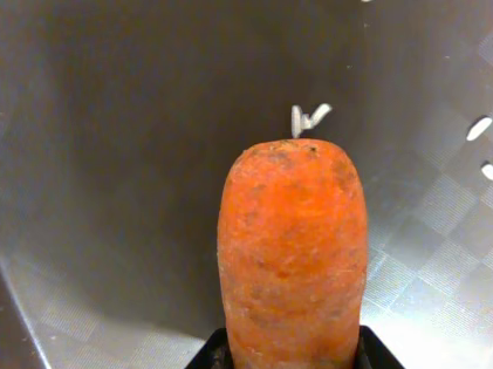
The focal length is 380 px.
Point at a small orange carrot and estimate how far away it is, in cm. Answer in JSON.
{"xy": [292, 258], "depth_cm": 6.9}
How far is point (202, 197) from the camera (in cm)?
8.9
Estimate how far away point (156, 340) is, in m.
0.099
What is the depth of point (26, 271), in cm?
9.1
